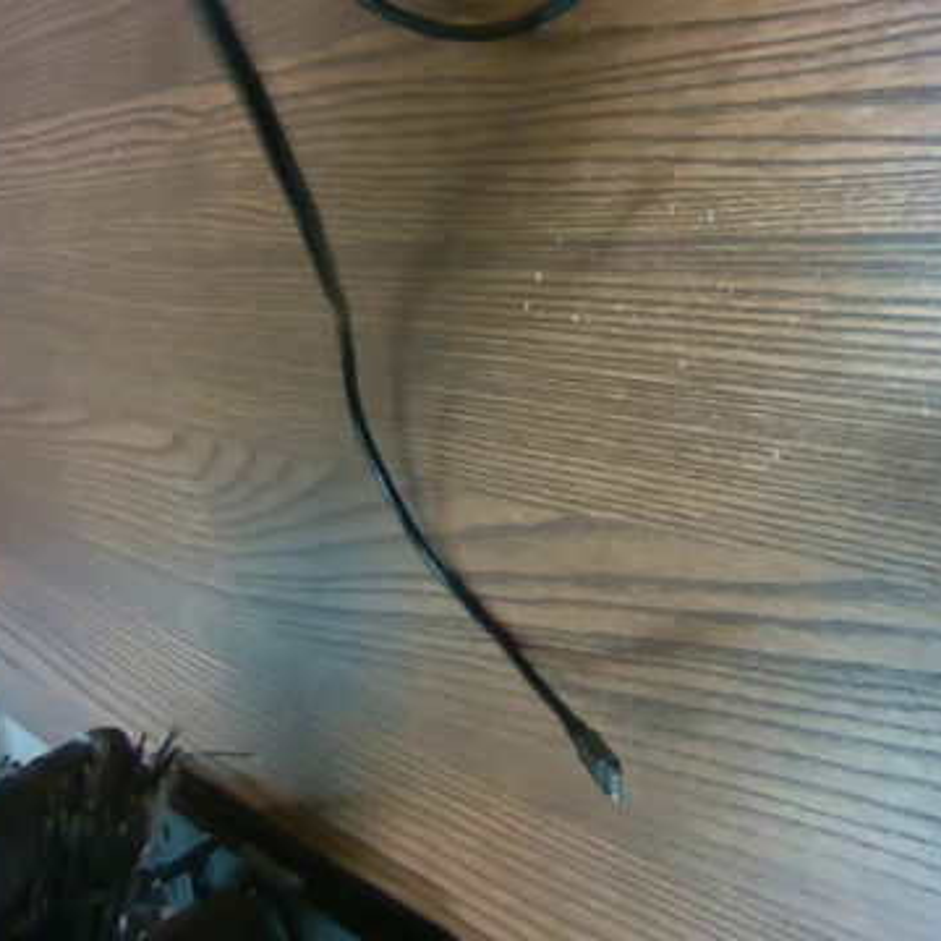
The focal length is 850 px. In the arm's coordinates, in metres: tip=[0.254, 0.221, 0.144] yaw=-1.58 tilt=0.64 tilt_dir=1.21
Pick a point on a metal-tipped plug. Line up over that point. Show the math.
Metal-tipped plug: at (599, 759)
Going straight down, the gripper lands at: (927, 496)
Error right in the image: about -0.102 m
Error up in the image: about -0.113 m
Image right, in the arm's axes = (cos(yaw), sin(yaw)) = (cos(-1.58), sin(-1.58)) = (-0.009, -1.000)
Image up, in the arm's axes = (-sin(yaw), cos(yaw)) = (1.000, -0.009)
Move = error right * image right + error up * image up = -0.102 * (-0.009, -1.000) + (-0.113) * (1.000, -0.009) = (-0.112, 0.103) m
Goal = tip + move = (0.254, 0.221) + (-0.112, 0.103) = (0.142, 0.324) m
Distance to move = sqrt((-0.112)^2 + 0.103^2) = 0.152 m
Already lined up (within 0.02 m)? 0.152 >= 0.02, so no
